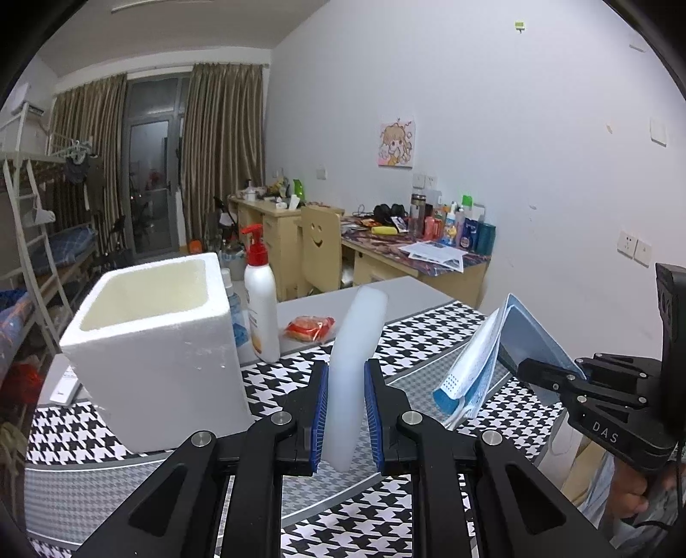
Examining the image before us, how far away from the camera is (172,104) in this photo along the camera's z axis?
2269mm

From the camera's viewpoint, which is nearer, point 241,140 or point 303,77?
point 303,77

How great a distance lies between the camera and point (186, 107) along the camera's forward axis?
2.323 m

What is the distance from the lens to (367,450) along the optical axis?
0.850ft

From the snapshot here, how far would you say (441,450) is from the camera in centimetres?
6.1

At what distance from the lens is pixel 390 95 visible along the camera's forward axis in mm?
1334

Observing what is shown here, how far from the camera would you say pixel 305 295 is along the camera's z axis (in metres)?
1.634

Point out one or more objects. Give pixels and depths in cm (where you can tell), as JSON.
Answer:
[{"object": "masks", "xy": [485, 356], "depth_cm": 14.6}, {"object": "red snack packet", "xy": [309, 327], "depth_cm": 43.7}, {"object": "small blue bottle", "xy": [234, 309]}, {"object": "white foam box", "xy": [159, 348], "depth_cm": 17.2}, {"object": "white foam strip", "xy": [356, 369], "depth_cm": 12.9}]

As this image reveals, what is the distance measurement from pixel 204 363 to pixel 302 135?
2.762 meters

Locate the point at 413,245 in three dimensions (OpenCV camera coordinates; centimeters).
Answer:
(29.4, -22.8, 109.1)

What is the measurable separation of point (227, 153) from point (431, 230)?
3163 mm

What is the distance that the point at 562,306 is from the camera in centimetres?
87.1

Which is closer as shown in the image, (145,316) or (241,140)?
(145,316)

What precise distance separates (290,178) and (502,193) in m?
2.354

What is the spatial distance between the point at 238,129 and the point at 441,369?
3.867 m

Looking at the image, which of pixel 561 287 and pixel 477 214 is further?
pixel 477 214

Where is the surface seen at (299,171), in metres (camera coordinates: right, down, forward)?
(-0.486, -1.345, 2.525)

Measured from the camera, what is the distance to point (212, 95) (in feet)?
7.930
